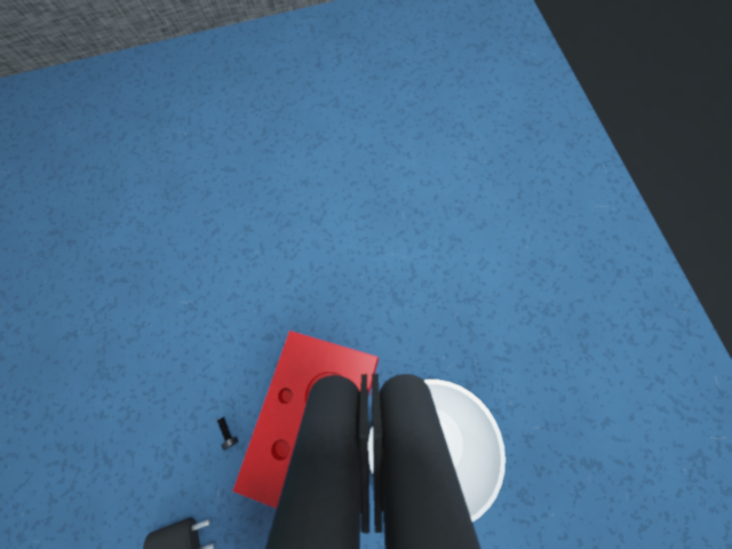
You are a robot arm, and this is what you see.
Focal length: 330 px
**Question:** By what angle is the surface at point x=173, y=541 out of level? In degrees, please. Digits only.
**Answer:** 2

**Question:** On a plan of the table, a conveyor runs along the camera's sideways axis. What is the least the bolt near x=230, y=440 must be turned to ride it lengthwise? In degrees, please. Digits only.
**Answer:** 61

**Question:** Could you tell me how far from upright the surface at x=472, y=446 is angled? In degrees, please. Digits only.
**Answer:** 47

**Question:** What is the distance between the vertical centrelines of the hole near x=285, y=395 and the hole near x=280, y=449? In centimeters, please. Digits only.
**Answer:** 4

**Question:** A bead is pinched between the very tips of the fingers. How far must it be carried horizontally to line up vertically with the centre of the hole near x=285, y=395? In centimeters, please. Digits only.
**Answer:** 9

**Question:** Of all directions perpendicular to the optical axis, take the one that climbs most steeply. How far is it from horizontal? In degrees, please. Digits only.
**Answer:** 18

